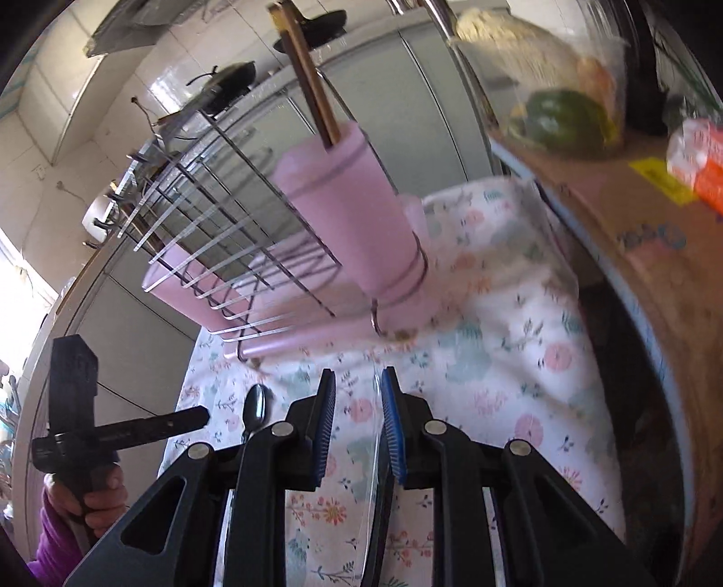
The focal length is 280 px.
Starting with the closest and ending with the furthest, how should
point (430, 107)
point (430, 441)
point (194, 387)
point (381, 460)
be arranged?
point (430, 441) → point (381, 460) → point (194, 387) → point (430, 107)

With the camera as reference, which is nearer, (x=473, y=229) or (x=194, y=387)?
(x=473, y=229)

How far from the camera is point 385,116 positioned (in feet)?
2.330

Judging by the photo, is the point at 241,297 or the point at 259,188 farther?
the point at 259,188

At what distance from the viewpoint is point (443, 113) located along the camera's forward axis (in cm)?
68.7

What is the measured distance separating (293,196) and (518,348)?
0.603 feet

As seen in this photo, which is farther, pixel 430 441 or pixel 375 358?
pixel 375 358

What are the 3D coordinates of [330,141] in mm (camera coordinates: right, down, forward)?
(-15, -88, 129)

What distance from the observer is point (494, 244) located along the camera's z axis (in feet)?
0.766

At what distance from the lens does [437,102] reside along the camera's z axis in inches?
26.01

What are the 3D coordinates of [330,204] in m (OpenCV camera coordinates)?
(-0.016, -0.056, 0.145)

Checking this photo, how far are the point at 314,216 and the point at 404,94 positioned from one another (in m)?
0.781

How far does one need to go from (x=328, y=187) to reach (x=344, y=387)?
0.561ft

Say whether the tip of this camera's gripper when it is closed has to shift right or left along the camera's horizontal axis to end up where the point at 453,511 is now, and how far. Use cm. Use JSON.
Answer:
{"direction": "right", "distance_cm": 2.0}

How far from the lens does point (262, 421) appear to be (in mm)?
256

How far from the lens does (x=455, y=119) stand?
2.294ft

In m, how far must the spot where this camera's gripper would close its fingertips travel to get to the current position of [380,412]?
0.095

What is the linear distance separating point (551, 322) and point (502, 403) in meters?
0.070

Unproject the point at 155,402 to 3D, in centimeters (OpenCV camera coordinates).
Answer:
(-71.5, 33.5, 74.1)

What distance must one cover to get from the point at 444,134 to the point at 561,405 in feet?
2.900

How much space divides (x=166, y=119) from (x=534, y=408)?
1.228 m

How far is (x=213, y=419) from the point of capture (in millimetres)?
301

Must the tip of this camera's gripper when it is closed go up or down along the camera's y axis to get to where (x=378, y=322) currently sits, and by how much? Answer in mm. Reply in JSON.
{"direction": "up", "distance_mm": 24}

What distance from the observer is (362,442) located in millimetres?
200

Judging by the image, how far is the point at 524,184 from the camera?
261mm

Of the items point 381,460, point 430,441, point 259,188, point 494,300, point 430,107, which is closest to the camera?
point 430,441

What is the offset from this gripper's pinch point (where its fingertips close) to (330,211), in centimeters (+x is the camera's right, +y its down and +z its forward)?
(-1.8, -9.0, 2.0)
